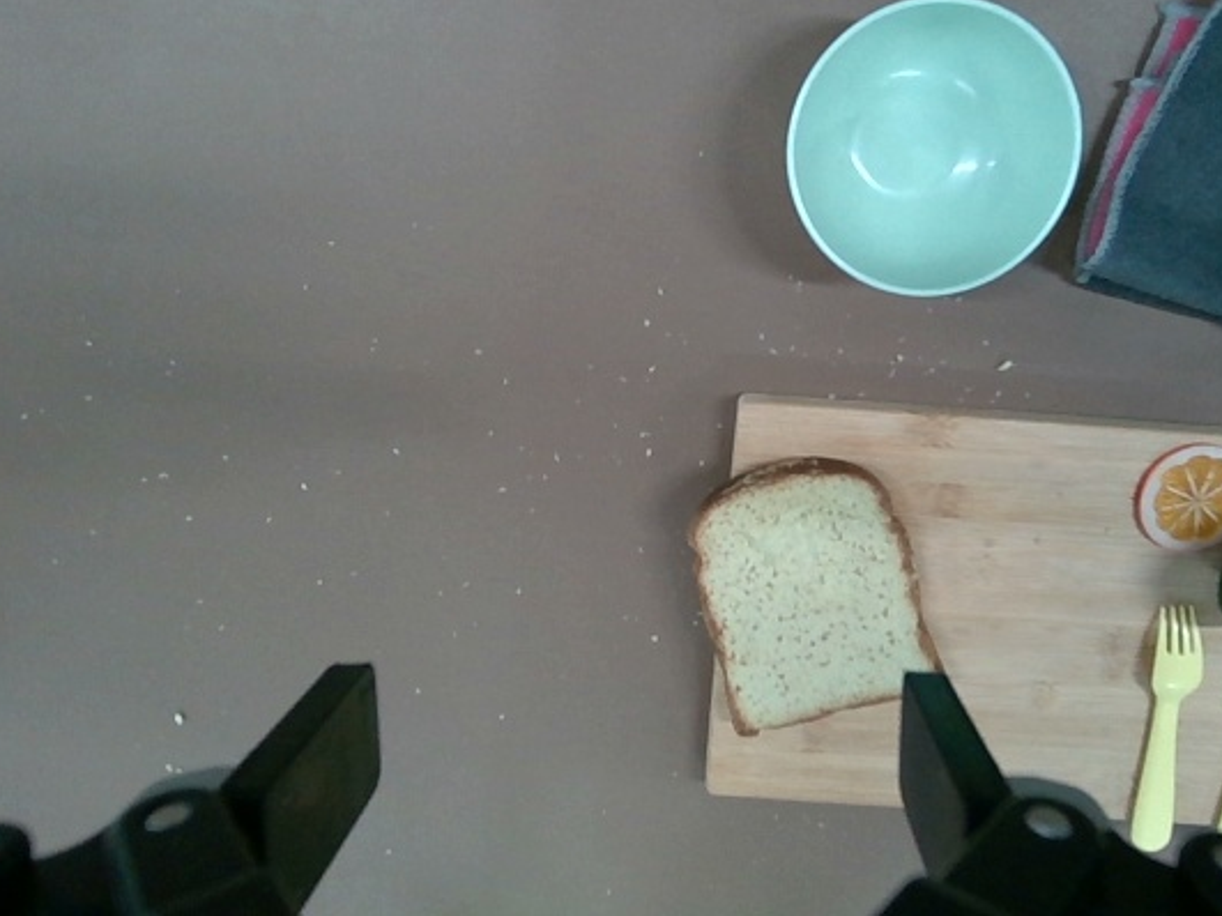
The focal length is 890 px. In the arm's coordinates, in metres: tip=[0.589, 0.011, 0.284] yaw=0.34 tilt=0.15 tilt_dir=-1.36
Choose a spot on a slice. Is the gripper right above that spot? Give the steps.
Slice: pixel (804, 569)
Going straight down, the gripper lands at: (688, 334)
Gap right in the picture ≈ 0.056 m
Gap up in the picture ≈ -0.113 m
Picture right, in the arm's axes = (cos(yaw), sin(yaw)) = (cos(0.34), sin(0.34)) = (0.943, 0.333)
Picture up, in the arm's axes = (-sin(yaw), cos(yaw)) = (-0.333, 0.943)
Move = gap right × picture right + gap up × picture up = 0.056 × (0.943, 0.333) + (-0.113) × (-0.333, 0.943) = (0.090, -0.088) m
Goal = tip + move = (0.589, 0.011) + (0.090, -0.088) = (0.679, -0.077) m
Length of the move = √(0.090² + (-0.088)²) = 0.126 m
Lined up (within 0.02 m)? 0.126 ≥ 0.02, so no
